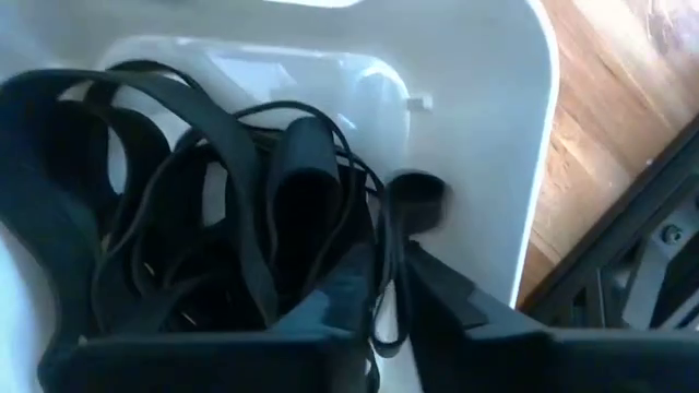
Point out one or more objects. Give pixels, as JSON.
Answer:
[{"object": "black band", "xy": [384, 262]}, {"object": "white basket", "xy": [481, 109]}]

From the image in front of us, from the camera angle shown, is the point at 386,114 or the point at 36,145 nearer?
the point at 36,145

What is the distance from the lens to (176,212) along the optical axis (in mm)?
129

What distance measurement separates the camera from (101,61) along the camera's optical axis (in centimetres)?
13.2

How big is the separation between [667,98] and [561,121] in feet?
0.19

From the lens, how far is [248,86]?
142mm

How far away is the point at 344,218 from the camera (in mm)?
115

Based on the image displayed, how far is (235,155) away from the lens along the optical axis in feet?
0.33

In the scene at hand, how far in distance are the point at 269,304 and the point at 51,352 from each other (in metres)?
0.06

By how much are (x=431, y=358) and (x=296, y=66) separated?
0.12 metres

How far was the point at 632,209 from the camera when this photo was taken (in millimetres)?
175

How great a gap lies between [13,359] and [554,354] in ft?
0.46

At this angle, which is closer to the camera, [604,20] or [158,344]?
[158,344]

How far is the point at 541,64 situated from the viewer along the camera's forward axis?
7.5 centimetres

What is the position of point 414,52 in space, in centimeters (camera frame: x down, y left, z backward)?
(-6.1, -2.5, -14.8)

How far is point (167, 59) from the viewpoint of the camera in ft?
0.44

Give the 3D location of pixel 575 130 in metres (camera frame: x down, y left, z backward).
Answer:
(-0.032, -0.106, -0.170)

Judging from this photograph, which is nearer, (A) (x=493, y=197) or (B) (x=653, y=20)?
(A) (x=493, y=197)
